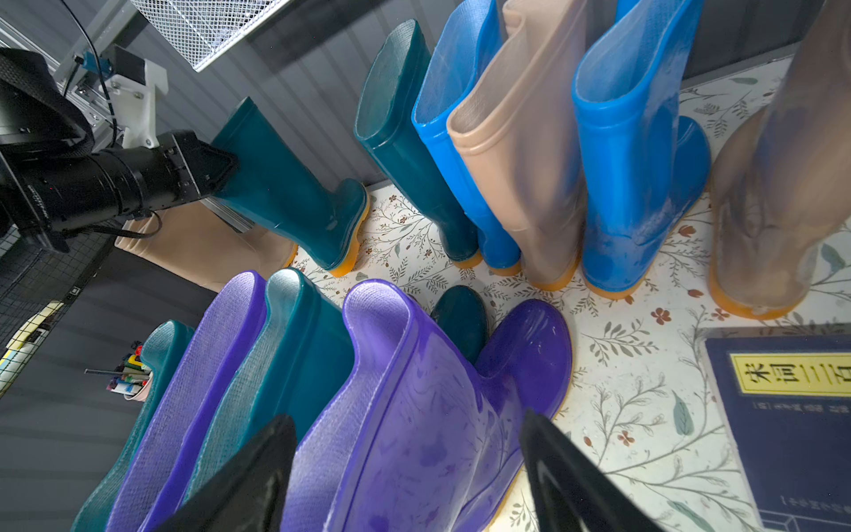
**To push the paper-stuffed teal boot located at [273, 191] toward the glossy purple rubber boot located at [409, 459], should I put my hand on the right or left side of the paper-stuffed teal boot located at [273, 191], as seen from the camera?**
left

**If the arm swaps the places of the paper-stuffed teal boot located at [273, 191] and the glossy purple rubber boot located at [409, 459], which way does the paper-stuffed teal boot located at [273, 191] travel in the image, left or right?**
right

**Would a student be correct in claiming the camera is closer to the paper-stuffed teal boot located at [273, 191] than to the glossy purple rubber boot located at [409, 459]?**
no

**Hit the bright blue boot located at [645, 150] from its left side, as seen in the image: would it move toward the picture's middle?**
no

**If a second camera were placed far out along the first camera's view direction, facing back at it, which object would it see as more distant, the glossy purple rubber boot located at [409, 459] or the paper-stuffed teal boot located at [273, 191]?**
the glossy purple rubber boot

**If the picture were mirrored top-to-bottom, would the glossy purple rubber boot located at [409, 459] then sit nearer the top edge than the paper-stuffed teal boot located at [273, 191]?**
yes

